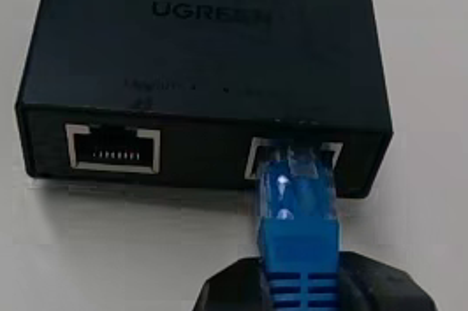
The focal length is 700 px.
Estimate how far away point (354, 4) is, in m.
0.118
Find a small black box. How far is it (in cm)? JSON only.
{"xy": [192, 48], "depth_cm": 10.8}
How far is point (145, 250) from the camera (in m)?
0.120
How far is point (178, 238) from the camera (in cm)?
12.2
